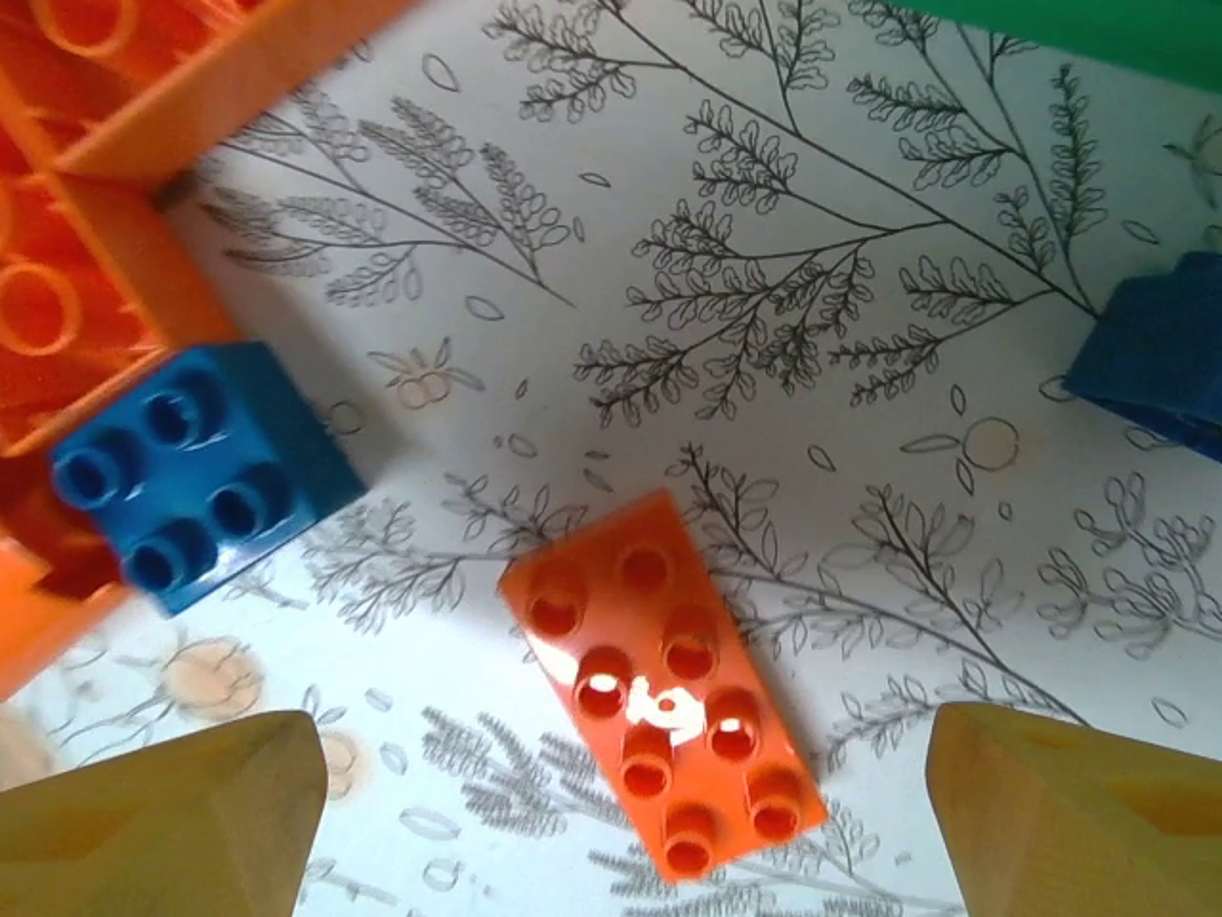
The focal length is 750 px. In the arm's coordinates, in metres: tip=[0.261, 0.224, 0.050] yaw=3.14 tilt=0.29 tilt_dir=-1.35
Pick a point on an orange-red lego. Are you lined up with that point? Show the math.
Orange-red lego: at (667, 652)
Where the gripper would land: (635, 651)
Offset right in the image ≈ 0.005 m
Offset up in the image ≈ 0.001 m
Image right, in the arm's axes = (cos(yaw), sin(yaw)) = (cos(3.14), sin(3.14)) = (-1.000, 0.002)
Image up, in the arm's axes = (-sin(yaw), cos(yaw)) = (-0.002, -1.000)
Move = offset right × image right + offset up × image up = 0.005 × (-1.000, 0.002) + 0.001 × (-0.002, -1.000) = (-0.005, -0.001) m
New position = tip + move = (0.261, 0.224) + (-0.005, -0.001) = (0.256, 0.223) m
Distance to move = √((-0.005)² + (-0.001)²) = 0.005 m
Lined up (within 0.02 m)? 0.005 < 0.02, so yes
